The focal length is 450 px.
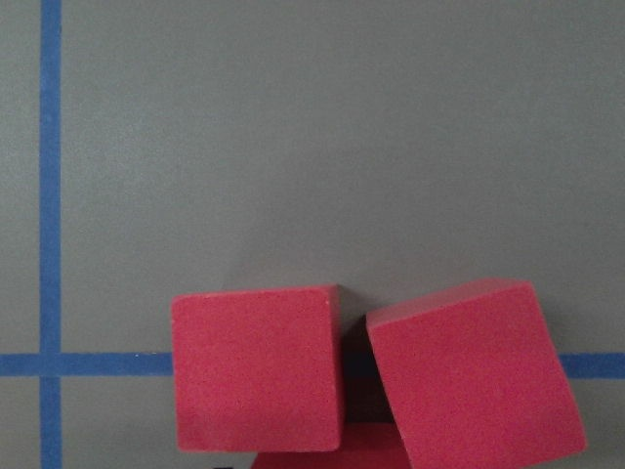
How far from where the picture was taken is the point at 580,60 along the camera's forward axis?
0.597 ft

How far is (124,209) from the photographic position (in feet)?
0.65

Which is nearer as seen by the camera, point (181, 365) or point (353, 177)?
point (181, 365)

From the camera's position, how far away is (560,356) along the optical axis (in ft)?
0.58

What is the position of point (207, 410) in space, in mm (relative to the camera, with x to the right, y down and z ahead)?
(-32, 54, 140)

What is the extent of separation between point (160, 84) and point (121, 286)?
0.09 m

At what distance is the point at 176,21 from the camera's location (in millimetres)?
202

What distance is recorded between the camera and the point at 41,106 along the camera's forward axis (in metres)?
0.21

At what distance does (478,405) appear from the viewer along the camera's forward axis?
131 millimetres

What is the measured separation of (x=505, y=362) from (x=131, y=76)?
0.618ft

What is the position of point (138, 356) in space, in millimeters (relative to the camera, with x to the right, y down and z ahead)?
(-75, 51, 194)

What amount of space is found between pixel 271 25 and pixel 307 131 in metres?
0.05

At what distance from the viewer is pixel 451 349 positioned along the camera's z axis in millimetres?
133

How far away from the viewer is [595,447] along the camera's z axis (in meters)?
0.17

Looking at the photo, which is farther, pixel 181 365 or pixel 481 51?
pixel 481 51

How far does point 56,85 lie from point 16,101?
0.068 feet

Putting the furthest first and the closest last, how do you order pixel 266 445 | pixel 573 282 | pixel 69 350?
pixel 69 350 → pixel 573 282 → pixel 266 445

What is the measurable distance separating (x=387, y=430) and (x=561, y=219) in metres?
0.11

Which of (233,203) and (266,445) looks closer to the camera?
(266,445)

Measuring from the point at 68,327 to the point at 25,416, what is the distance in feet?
0.14

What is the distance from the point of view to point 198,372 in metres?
0.14

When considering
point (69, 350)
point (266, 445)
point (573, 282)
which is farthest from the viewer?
point (69, 350)

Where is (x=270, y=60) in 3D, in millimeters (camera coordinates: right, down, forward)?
(-18, -76, 196)
